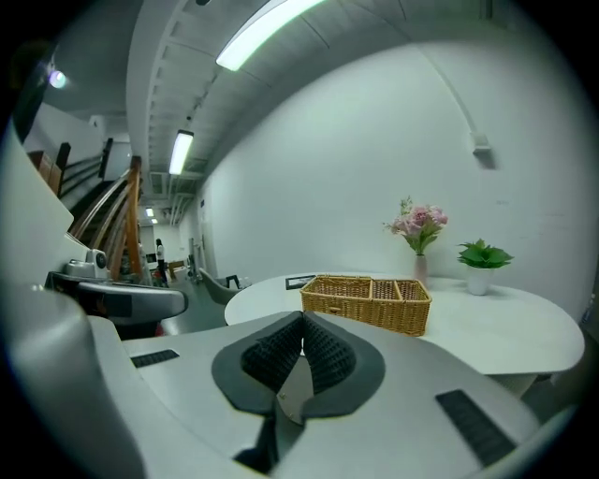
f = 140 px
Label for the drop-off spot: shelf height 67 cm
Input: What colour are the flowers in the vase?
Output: Pink
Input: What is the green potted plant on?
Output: The green potted plant is on the white table.
Input: What's the distance from my viewpoint to the spot at pixel x=366, y=302? Answer in cm.
Output: Looking through the camera, the spot at pixel x=366, y=302 is about 29.0 cm away.
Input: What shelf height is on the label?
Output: The label gives a shelf height of 67 cm.
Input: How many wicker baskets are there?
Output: There is one wicker basket.
